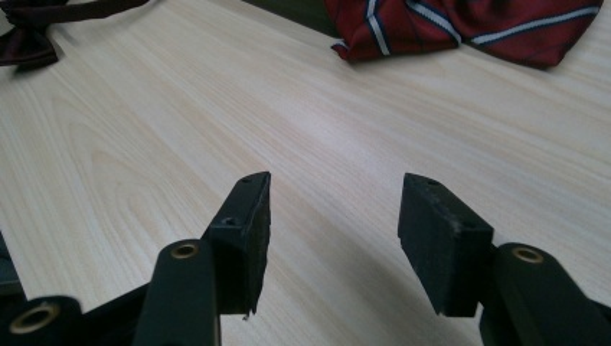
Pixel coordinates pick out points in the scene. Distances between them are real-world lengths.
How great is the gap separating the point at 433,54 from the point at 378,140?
66 millimetres

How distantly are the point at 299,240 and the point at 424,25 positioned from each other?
135 mm

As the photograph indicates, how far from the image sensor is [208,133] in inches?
7.53

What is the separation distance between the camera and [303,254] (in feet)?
0.469

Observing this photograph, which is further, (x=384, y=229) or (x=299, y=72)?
(x=299, y=72)

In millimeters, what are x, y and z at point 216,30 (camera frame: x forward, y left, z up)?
(239, 68, 109)

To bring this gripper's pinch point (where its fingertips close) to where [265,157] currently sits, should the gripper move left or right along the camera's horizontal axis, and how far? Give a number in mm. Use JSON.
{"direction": "left", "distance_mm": 30}

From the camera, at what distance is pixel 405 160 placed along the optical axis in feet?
0.505

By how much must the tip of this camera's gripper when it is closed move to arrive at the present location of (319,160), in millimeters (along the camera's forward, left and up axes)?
(52, 1, 13)

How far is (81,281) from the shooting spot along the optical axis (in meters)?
0.161

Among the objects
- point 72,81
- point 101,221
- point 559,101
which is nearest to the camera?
point 559,101

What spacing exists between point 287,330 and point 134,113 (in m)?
0.176

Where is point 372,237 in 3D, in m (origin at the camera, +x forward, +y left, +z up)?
(0.140, -0.030, -0.029)

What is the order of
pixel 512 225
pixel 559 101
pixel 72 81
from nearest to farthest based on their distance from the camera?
pixel 512 225, pixel 559 101, pixel 72 81

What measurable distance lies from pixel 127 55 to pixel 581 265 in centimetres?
30.9

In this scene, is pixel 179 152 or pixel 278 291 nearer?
pixel 278 291

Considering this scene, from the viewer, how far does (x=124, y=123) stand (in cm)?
21.3

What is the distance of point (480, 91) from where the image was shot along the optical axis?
0.163 meters

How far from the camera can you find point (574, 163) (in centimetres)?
13.5

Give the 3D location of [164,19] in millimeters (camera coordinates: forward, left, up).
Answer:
(263, 119, 130)

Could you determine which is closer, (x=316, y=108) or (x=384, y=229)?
(x=384, y=229)

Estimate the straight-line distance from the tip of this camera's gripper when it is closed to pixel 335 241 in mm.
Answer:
39

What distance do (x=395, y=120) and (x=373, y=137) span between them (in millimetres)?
15

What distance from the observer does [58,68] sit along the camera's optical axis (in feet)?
0.870

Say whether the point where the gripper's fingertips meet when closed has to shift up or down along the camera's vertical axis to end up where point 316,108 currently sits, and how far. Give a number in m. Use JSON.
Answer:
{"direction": "up", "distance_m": 0.044}

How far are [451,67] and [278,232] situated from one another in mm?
131

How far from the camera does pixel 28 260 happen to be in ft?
0.576
